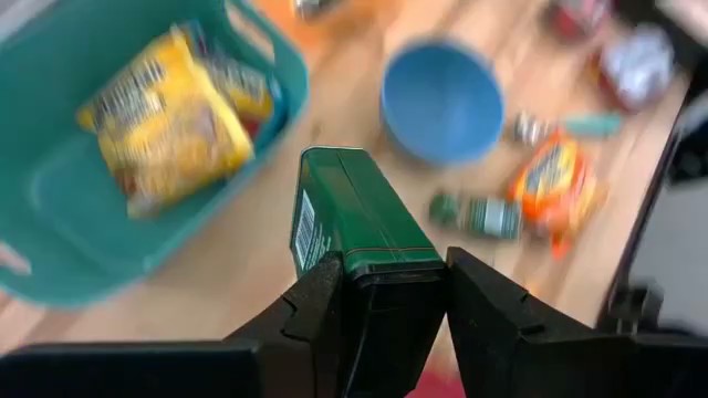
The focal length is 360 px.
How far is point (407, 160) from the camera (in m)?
0.452
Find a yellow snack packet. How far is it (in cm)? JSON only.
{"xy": [160, 116], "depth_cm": 31.7}
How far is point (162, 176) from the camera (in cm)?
33.1
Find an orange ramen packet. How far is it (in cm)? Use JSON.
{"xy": [556, 188], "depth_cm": 45.3}
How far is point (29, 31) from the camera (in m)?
0.265
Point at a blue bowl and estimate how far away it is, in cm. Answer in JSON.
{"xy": [440, 93], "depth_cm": 46.3}
